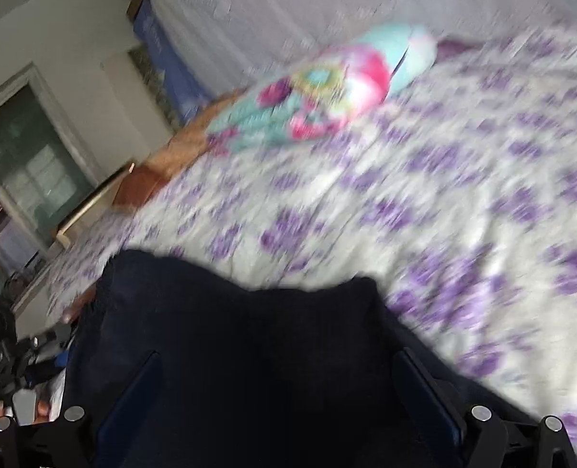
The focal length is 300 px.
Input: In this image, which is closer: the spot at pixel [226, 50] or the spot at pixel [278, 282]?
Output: The spot at pixel [278, 282] is closer to the camera.
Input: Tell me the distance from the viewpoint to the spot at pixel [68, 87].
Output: 114.3 cm.
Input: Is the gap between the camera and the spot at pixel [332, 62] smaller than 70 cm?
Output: yes
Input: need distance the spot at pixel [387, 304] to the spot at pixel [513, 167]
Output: 18.2 cm
